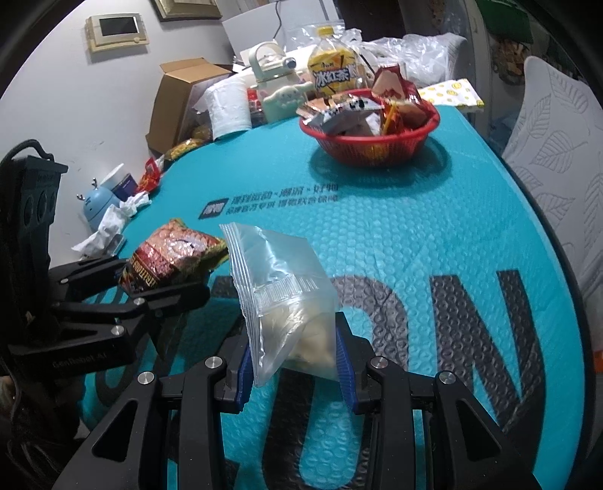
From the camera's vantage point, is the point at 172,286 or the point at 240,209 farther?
the point at 240,209

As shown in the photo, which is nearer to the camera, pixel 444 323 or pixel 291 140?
pixel 444 323

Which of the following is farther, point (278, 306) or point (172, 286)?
point (172, 286)

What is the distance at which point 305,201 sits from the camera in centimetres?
24.6

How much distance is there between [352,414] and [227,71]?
2.612 ft

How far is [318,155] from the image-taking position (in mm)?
305

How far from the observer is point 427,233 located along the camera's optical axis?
0.176m

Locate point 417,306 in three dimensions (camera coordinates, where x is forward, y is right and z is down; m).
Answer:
(0.142, 0.083, 0.033)

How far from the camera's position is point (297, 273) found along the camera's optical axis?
0.103 meters

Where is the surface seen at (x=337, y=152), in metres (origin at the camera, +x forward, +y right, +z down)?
(0.243, 0.046, -0.120)

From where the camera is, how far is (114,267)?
5.66 inches

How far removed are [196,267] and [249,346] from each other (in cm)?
7.1

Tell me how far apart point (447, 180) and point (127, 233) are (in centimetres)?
50.0

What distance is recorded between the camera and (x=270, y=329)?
0.295ft

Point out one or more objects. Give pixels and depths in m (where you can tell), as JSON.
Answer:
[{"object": "open cardboard box", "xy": [181, 101], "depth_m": 0.411}, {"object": "blue gadget", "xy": [96, 203]}, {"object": "clear zip bag", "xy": [283, 286]}, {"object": "red basket", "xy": [372, 143], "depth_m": 0.197}]

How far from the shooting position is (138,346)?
185 millimetres

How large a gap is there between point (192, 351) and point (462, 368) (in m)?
0.201

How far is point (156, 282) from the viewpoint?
0.123 metres
